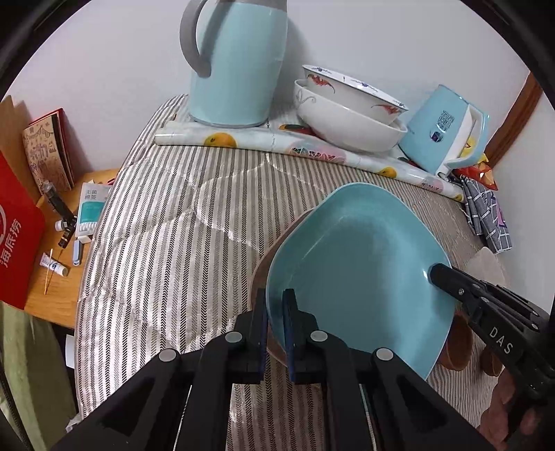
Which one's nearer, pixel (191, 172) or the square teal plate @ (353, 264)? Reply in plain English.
Of the square teal plate @ (353, 264) and pixel (191, 172), the one nearer the lens is the square teal plate @ (353, 264).
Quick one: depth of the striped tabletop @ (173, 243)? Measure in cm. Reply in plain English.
The range from the camera to the striped tabletop @ (173, 243) is 17 centimetres.
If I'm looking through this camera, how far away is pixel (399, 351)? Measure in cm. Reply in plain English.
The scene depth at pixel (399, 351) is 13 centimetres.
